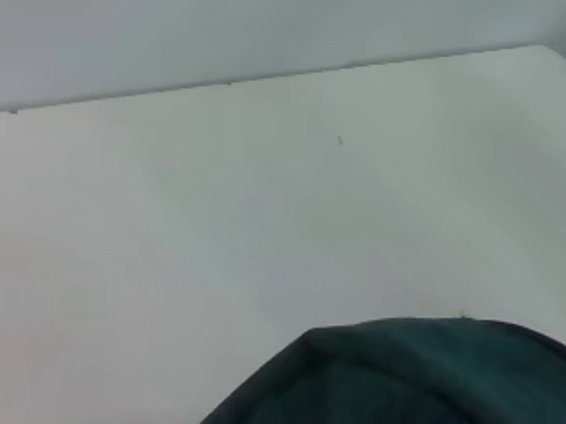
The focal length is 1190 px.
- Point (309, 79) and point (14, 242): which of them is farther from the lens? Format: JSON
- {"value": "point (309, 79)"}
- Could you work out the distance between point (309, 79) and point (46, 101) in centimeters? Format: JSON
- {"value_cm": 17.6}
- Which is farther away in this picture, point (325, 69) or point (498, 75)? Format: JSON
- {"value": "point (498, 75)"}
